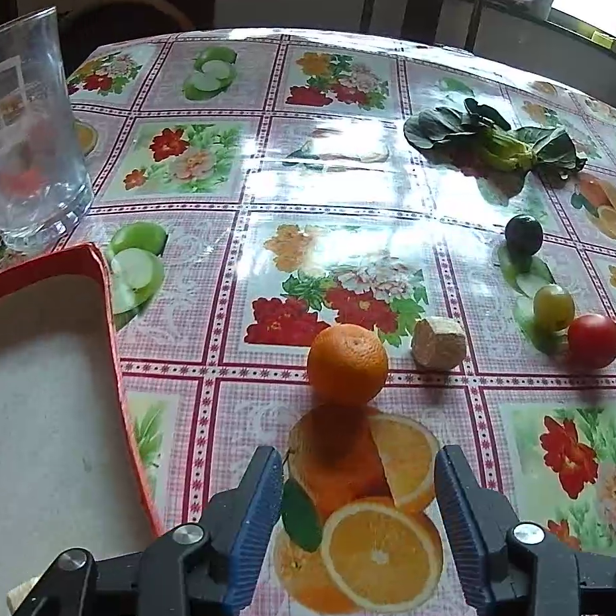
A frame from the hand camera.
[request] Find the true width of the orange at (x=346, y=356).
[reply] roughly 0.033 m
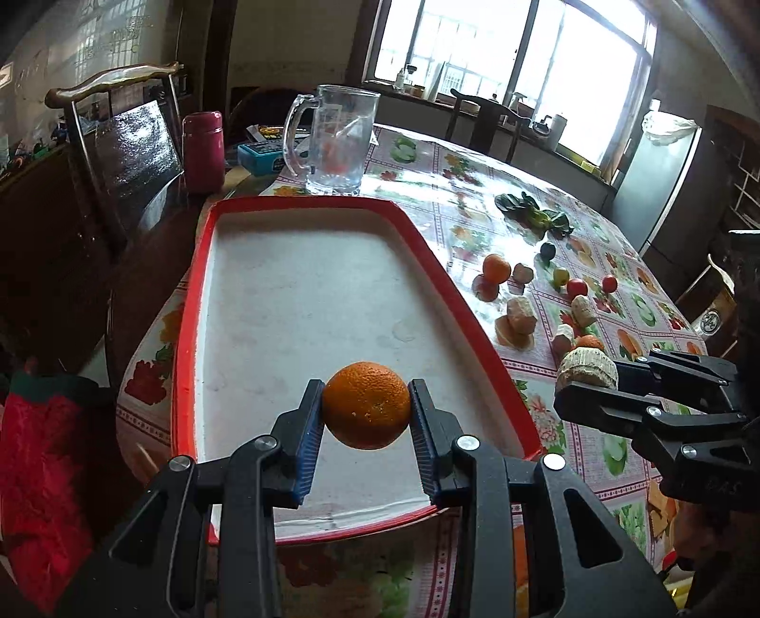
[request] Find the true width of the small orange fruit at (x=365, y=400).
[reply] roughly 0.033 m
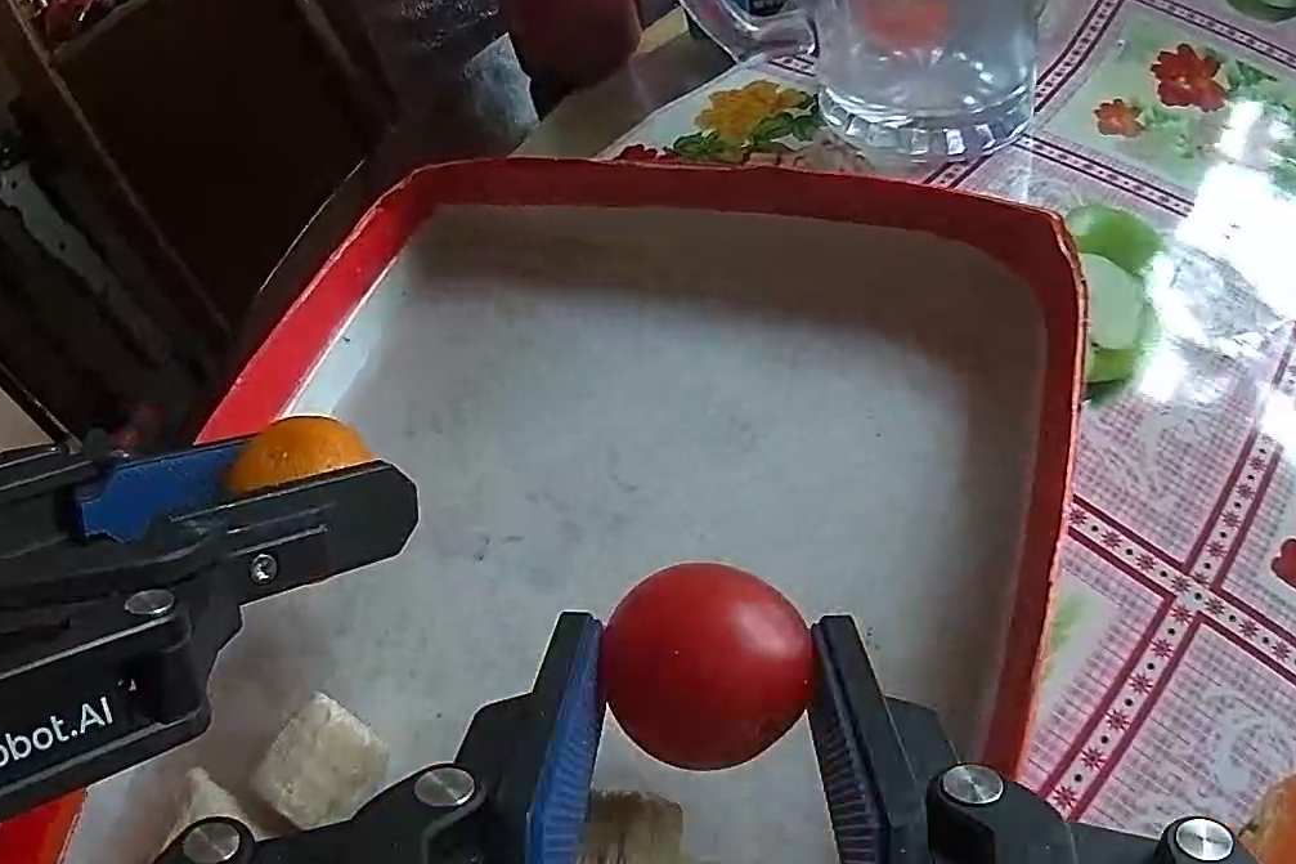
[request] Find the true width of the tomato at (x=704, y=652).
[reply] roughly 0.031 m
